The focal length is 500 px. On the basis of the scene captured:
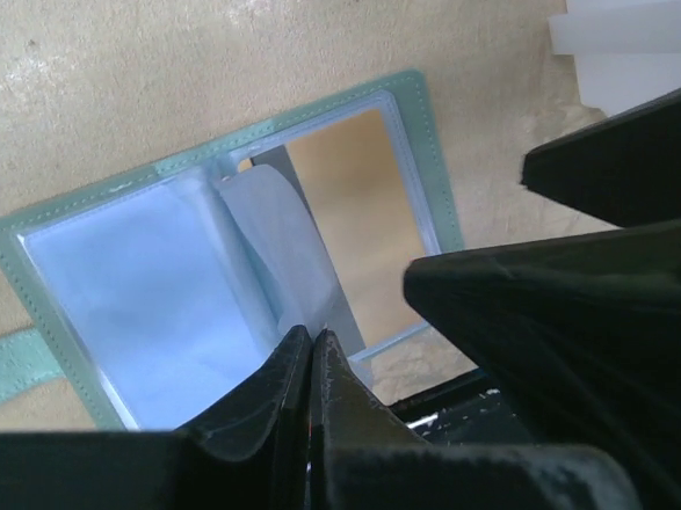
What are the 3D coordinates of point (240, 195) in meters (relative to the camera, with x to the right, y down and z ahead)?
(-0.037, -0.022, 0.182)

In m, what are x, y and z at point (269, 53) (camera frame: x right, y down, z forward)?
(-0.024, -0.069, 0.170)

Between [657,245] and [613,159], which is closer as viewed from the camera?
[657,245]

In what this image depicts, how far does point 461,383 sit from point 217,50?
0.181 metres

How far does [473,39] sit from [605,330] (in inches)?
5.53

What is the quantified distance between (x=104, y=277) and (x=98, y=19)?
86 millimetres

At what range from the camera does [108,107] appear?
0.164m

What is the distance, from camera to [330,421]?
0.080m

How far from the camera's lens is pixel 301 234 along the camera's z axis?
194 mm

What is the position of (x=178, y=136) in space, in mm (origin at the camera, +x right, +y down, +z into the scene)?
(-56, -41, 172)

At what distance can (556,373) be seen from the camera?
0.302 ft

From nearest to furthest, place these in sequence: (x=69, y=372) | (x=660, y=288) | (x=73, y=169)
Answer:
(x=660, y=288) → (x=73, y=169) → (x=69, y=372)

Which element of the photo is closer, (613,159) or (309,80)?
(613,159)

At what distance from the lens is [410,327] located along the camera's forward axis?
0.732ft

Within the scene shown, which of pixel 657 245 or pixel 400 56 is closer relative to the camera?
pixel 657 245

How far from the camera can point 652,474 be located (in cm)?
8.1

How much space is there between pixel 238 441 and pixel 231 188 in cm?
12.5

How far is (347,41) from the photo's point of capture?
0.174 meters

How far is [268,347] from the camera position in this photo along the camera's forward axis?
205 millimetres

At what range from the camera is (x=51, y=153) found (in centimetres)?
16.4

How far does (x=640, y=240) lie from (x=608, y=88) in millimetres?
134

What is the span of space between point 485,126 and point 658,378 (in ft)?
0.465

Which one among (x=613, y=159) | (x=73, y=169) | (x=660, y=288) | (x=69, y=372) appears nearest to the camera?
(x=660, y=288)
